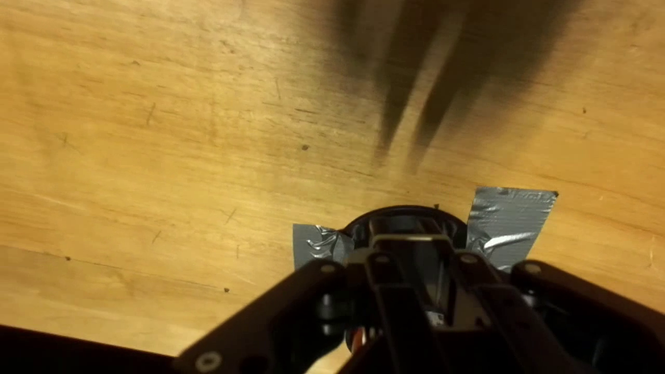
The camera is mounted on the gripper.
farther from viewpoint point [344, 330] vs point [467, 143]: point [467, 143]
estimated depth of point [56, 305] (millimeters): 375
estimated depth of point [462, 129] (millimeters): 212
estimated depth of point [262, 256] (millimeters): 297
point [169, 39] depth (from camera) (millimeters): 192
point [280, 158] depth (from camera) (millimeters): 234
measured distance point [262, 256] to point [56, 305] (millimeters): 239
